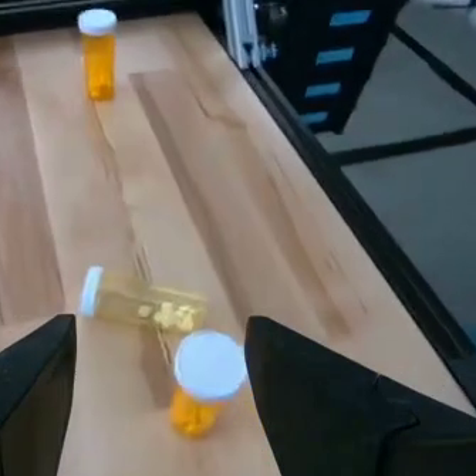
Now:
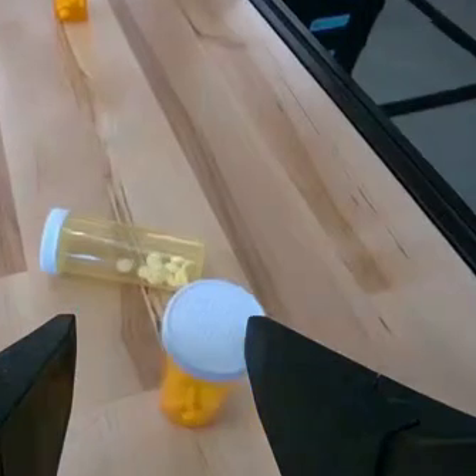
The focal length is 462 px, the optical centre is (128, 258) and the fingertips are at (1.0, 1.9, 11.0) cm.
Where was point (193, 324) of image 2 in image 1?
[196, 361]
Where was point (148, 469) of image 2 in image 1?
[158, 469]
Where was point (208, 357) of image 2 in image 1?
[206, 384]
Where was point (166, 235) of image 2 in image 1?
[177, 289]
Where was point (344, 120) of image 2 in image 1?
[323, 194]
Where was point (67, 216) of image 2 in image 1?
[102, 273]
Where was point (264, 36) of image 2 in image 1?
[261, 118]
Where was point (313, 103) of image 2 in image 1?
[298, 179]
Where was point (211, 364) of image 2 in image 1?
[208, 389]
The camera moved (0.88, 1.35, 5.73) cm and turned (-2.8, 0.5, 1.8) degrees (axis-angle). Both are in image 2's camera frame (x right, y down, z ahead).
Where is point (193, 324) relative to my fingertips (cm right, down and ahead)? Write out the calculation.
Match in image 1: (196, 361)
Lens distortion: small, but the parallax is too slight for a reliable depth
Estimated depth ≈ 11.6 cm
Right of the camera = (x − centre x) × depth ÷ focal length = (193 − 128) × 11.6 ÷ 462 = 1.6 cm
Down from the camera = (y − centre y) × depth ÷ focal length = (324 − 258) × 11.6 ÷ 462 = 1.7 cm
Offset = (right, down, depth) − fingertips = (1.6, 1.7, 11.6) − (1.0, 1.9, 11.0) = (0.6, -0.2, 0.6) cm
Would closing now pinch that exact spot? maybe
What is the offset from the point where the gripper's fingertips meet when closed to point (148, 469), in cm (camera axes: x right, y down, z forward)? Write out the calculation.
Match in image 1: (158, 469)
Lens distortion: small
With the camera's turn undone = (158, 469) rotated by (2.8, -0.5, -1.8) degrees = (159, 441)
Disparity in y = 441 − 469 = -28 px
Pixels from centre = 441 − 258 = 183 px
Depth = (focal length × move down − pixels from centre × move ahead) ÷ disparity = (462 × 1.35 − 183 × 5.73) ÷ (-28) = (623.7 − 1048.59) ÷ (-28) = -424.89 ÷ (-28) = 15.2 cm
Right of the camera = (x − centre x) × depth ÷ focal length = (148 − 128) × 15.2 ÷ 462 = 0.7 cm
Down from the camera = (y − centre y) × depth ÷ focal length = (469 − 258) × 15.2 ÷ 462 = 6.9 cm
Offset = (right, down, depth) − fingertips = (0.7, 6.9, 15.2) − (1.0, 1.9, 11.0) = (-0.3, 5.0, 4.2) cm
Would closing now pinch that exact spot? no
